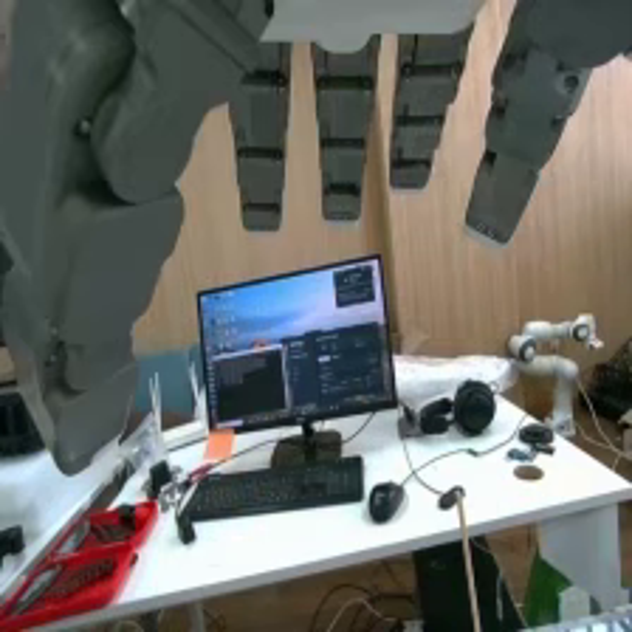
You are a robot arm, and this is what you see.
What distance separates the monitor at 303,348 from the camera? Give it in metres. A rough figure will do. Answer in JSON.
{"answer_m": 1.08}
